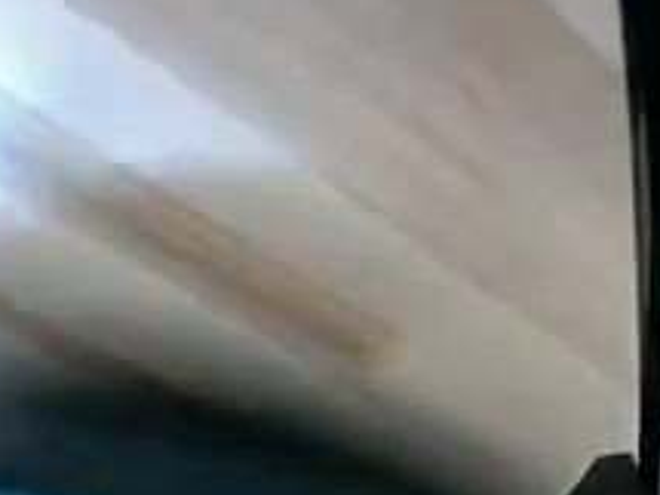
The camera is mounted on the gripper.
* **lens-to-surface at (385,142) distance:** 13.3 cm
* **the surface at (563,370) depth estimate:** 16.1 cm
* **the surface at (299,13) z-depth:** 12.1 cm
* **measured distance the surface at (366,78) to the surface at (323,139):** 1.3 cm
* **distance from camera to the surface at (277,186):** 14.6 cm
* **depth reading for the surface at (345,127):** 13.3 cm
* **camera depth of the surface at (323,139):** 13.6 cm
